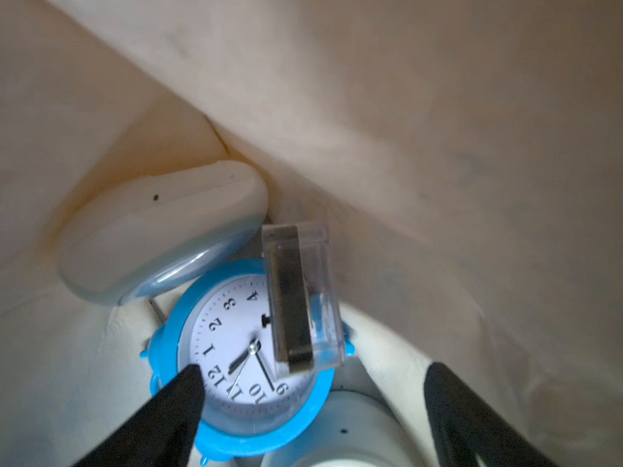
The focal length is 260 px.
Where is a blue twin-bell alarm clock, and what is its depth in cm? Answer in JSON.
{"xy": [260, 409], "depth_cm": 16.5}
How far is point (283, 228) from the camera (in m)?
0.119
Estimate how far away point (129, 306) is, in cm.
20.6
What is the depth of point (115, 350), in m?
0.192
